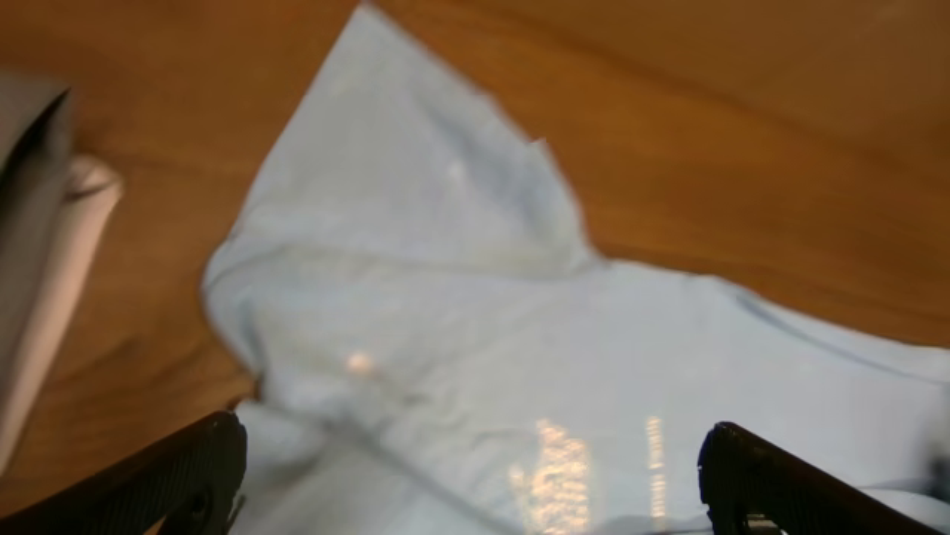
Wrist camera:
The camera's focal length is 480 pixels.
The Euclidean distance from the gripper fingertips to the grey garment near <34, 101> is 19.6 centimeters.
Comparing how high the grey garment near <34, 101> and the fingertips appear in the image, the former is higher.
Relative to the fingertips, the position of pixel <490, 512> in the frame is lower.
